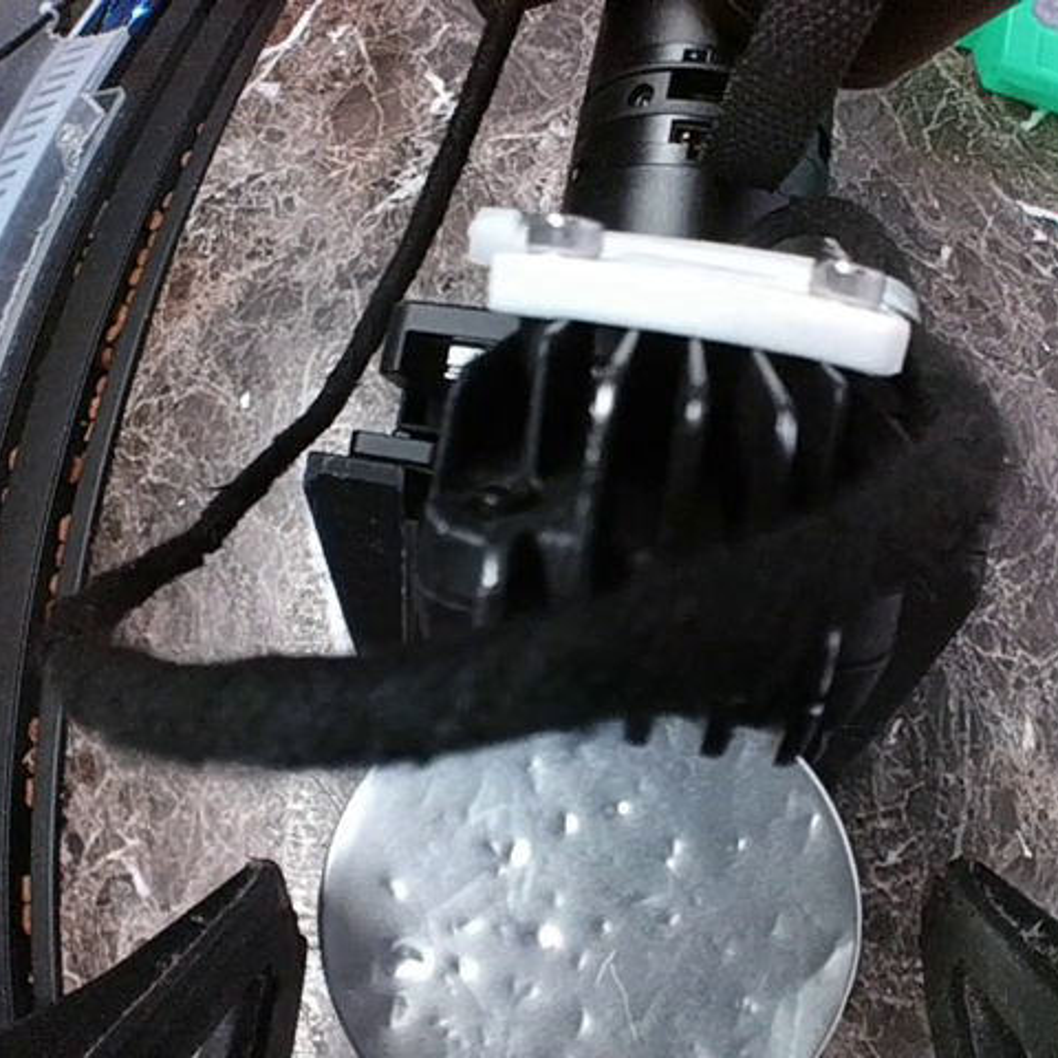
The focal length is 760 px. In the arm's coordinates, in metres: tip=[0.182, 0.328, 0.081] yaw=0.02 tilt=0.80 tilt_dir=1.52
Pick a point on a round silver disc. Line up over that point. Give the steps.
Round silver disc: pixel (598, 893)
Spot straight below the gripper: (608, 906)
Offset right in the image ≈ -0.002 m
Offset up in the image ≈ 0.002 m
Image right, in the arm's axes = (cos(yaw), sin(yaw)) = (cos(0.02), sin(0.02)) = (1.000, 0.020)
Image up, in the arm's axes = (-sin(yaw), cos(yaw)) = (-0.020, 1.000)
Move = offset right * image right + offset up * image up = -0.002 * (1.000, 0.020) + 0.002 * (-0.020, 1.000) = (-0.002, 0.002) m
Target = tip + move = (0.182, 0.328) + (-0.002, 0.002) = (0.180, 0.330) m
Distance to move = sqrt((-0.002)^2 + 0.002^2) = 0.003 m
Lined up before the move (within 0.02 m)? 0.003 < 0.02, so yes
